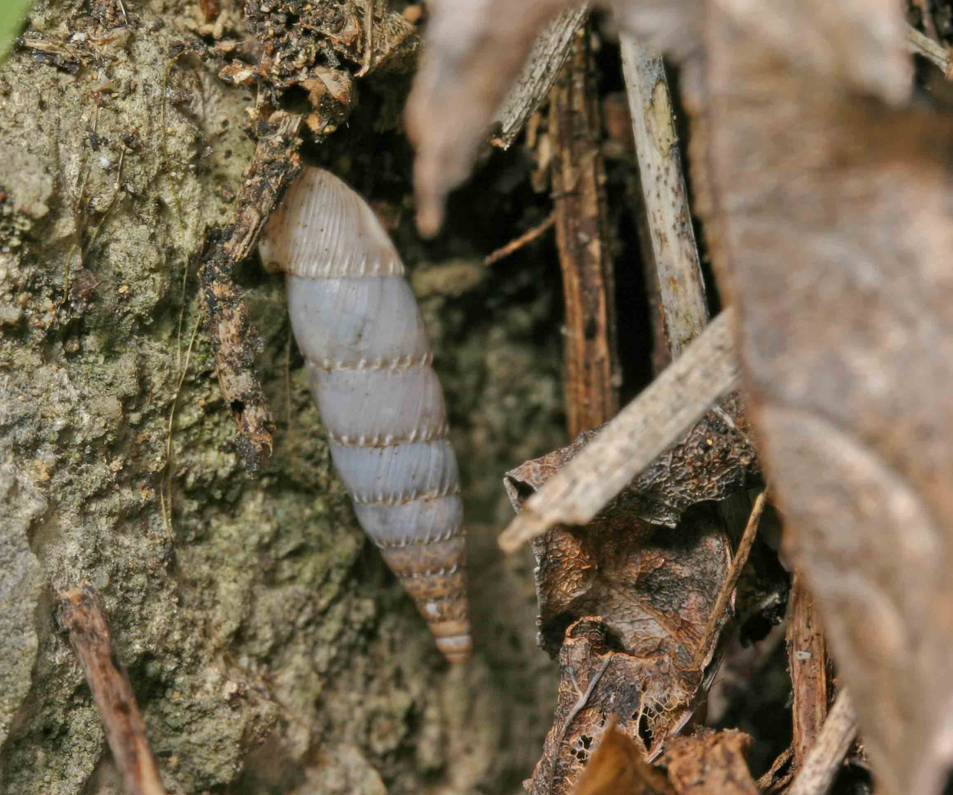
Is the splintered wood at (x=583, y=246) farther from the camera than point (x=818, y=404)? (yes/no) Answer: yes
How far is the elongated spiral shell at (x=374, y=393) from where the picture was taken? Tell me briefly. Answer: 50 mm, roughly.
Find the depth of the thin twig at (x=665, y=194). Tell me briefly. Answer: Depth: 46 mm.
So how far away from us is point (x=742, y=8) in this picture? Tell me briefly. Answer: 32 mm, roughly.
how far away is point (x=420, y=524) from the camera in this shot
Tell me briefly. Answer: Approximately 51 mm.
